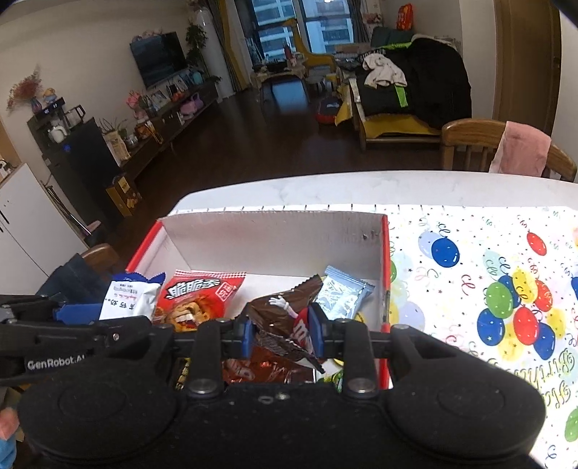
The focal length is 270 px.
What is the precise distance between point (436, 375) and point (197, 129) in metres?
3.683

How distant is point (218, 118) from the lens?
324.7 cm

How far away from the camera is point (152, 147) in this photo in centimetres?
245.9

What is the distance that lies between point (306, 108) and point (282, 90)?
115.5 cm

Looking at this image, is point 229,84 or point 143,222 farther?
point 229,84

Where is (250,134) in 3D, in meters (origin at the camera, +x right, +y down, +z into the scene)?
(-0.337, -1.149, 2.593)

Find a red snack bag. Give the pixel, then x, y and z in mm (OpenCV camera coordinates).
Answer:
[198, 299], at (-85, 54, 258)

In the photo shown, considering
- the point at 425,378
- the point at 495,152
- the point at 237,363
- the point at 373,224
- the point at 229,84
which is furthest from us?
the point at 229,84

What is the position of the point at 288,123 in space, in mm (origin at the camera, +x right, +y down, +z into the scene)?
(49, -1253, 2574)

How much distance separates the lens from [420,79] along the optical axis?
4.275ft

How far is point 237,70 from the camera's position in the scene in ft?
12.680

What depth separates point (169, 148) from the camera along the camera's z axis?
112.73 inches

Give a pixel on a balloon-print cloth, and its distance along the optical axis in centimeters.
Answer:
(487, 288), 26.7 centimeters

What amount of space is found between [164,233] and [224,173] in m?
1.897

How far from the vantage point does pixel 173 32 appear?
2810mm

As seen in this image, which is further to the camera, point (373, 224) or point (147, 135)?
point (147, 135)

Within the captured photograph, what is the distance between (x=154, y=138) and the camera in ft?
8.157

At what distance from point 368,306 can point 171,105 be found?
352.4 centimetres

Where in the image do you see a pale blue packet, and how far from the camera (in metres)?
[343,292], 0.282 metres

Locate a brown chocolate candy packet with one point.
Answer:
(285, 318)

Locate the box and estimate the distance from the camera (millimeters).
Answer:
(274, 231), 303 millimeters

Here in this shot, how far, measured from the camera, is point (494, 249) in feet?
0.985
